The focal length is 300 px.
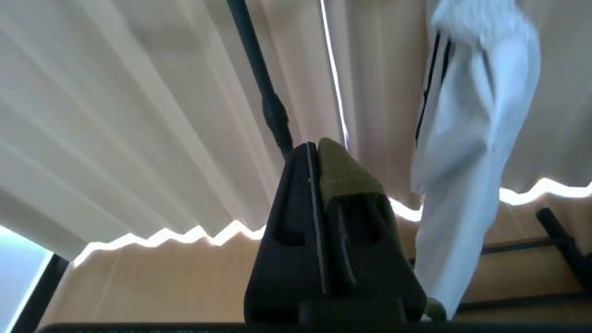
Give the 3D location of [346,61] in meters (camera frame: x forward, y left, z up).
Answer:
(0.663, -0.118, 0.231)

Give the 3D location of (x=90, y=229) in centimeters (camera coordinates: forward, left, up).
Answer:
(128.2, 87.0, -27.3)

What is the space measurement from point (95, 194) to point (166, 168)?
0.337 metres

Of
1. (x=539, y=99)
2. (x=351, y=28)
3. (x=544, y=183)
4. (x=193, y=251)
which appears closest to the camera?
(x=351, y=28)

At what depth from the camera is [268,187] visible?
41.16 inches

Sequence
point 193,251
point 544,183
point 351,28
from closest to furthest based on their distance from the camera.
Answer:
point 351,28 < point 544,183 < point 193,251

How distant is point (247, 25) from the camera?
356 millimetres

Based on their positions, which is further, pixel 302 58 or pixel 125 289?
pixel 125 289

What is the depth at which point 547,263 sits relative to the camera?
0.941 meters

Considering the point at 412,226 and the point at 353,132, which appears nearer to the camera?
the point at 353,132

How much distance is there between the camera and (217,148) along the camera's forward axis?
2.935ft

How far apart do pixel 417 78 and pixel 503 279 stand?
0.715 metres

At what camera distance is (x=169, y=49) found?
2.132 ft

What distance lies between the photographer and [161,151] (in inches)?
35.10

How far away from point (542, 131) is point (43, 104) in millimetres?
1351

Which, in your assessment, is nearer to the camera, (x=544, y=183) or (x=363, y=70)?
(x=363, y=70)

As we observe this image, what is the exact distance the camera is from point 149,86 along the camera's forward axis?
722mm

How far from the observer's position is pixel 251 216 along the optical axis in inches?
47.31

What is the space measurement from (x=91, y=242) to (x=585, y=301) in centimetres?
185.9

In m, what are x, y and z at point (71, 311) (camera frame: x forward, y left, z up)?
(1.236, 0.917, -0.603)

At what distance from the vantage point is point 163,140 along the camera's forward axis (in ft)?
2.817

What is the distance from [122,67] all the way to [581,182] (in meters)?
1.429

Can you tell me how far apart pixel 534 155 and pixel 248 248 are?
104.8cm
